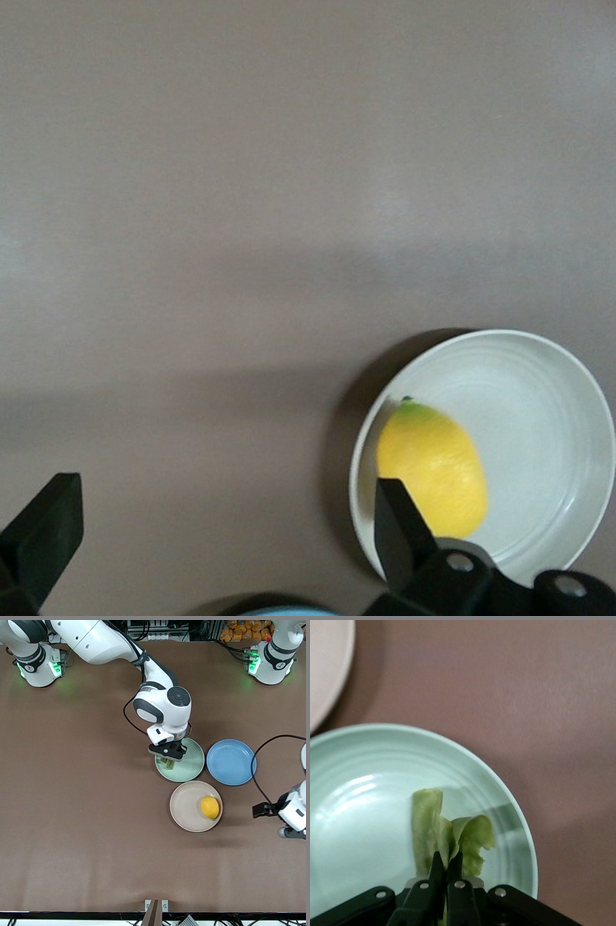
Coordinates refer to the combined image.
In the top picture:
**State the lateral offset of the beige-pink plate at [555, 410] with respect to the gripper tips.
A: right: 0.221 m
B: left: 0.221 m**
A: right: 0.221 m

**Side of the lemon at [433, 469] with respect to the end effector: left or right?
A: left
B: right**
B: right

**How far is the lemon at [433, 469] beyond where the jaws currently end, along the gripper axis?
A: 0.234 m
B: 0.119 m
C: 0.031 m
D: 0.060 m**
B: 0.119 m

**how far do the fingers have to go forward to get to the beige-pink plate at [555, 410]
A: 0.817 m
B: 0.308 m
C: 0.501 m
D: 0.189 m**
D: 0.189 m

